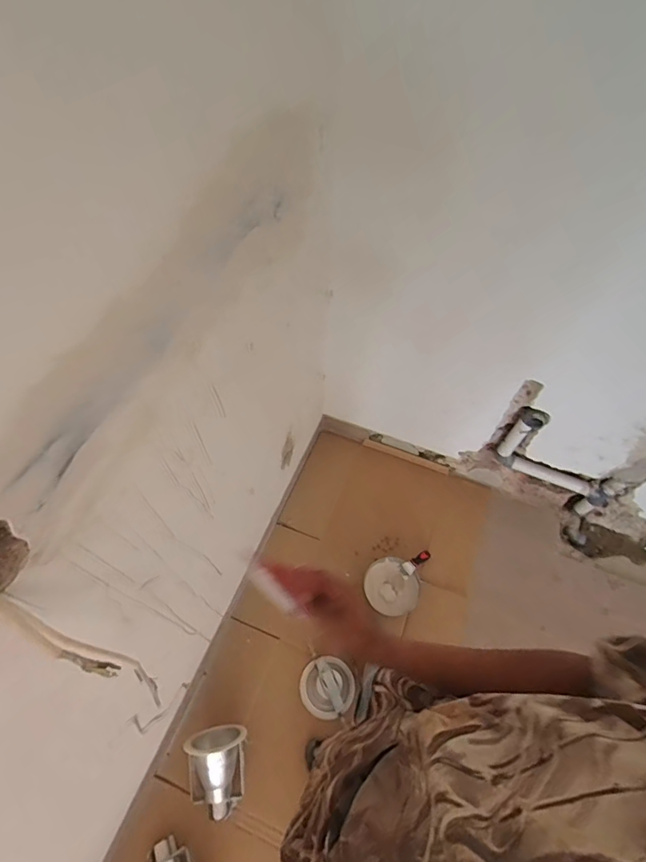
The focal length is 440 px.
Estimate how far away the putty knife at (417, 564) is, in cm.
154.7
